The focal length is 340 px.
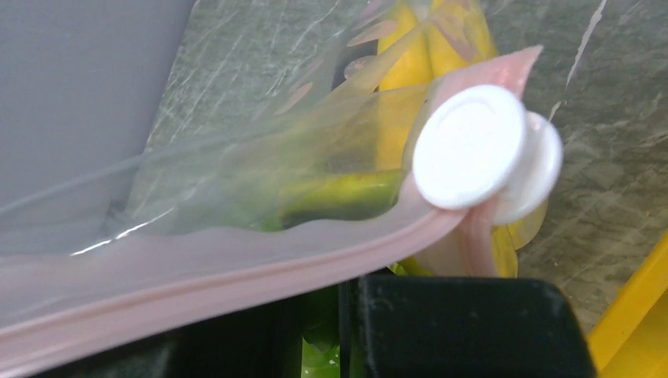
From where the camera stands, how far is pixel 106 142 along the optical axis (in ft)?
1.65

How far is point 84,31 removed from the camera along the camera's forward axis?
1.434 feet

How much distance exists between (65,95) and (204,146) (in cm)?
19.7

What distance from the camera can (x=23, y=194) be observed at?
1.474ft

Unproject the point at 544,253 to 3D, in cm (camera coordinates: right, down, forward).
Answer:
(14.9, 4.8, 24.7)

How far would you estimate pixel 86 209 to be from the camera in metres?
0.50

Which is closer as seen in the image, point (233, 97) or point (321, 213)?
point (321, 213)

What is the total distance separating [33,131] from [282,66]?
0.34m

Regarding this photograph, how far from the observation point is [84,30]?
0.44 meters

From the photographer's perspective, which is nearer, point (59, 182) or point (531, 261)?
point (531, 261)

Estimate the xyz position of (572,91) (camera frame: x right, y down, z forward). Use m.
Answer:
(0.171, -0.071, 0.249)

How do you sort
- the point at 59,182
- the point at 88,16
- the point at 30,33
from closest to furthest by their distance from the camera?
the point at 30,33 < the point at 88,16 < the point at 59,182

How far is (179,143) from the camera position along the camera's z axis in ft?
1.56

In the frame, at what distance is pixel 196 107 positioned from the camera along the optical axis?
47.3 centimetres

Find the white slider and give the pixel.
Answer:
[471,146]

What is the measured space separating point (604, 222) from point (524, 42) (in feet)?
0.49

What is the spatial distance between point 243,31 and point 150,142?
22.6 cm

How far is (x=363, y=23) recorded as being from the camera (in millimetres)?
344
